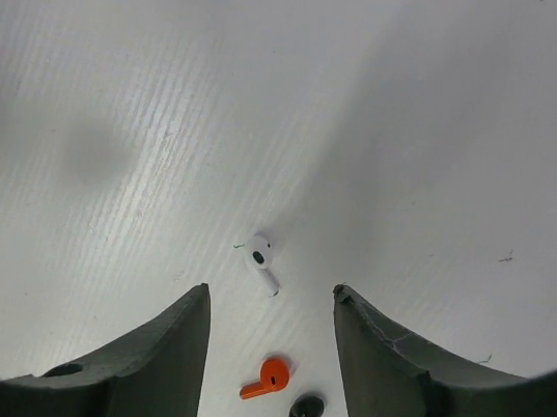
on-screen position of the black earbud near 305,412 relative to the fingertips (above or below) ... Below.
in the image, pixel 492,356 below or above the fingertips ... Below.
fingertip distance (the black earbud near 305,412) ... 10 cm.
